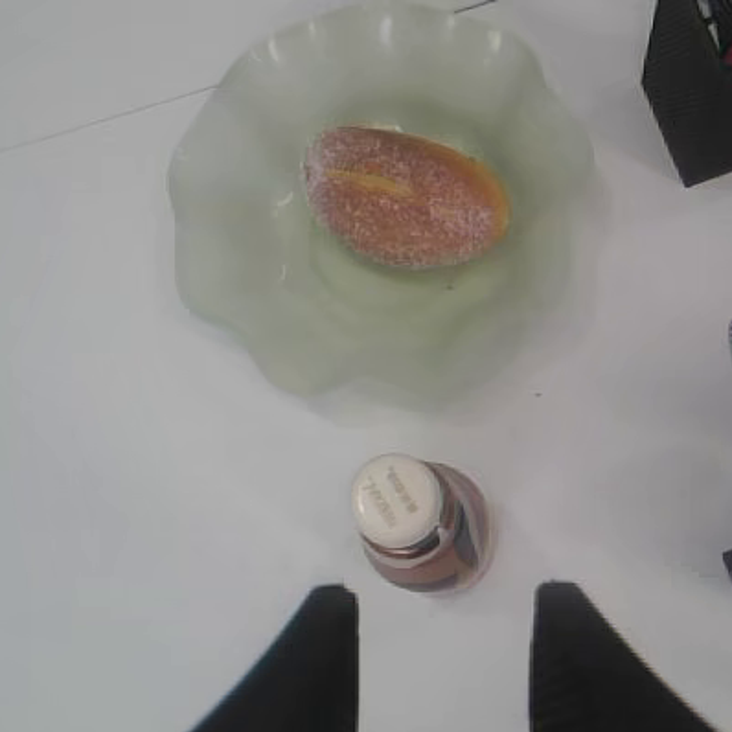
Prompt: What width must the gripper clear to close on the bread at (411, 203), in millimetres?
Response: Something like 66 millimetres.

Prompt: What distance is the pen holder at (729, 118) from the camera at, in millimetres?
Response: Roughly 437 millimetres from the viewpoint.

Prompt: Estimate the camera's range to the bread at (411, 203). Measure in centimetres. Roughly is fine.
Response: About 45 centimetres.

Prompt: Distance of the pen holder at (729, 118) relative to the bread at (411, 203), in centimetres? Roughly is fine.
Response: I'd say 16 centimetres.

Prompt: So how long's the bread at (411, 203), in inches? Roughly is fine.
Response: 4 inches end to end.

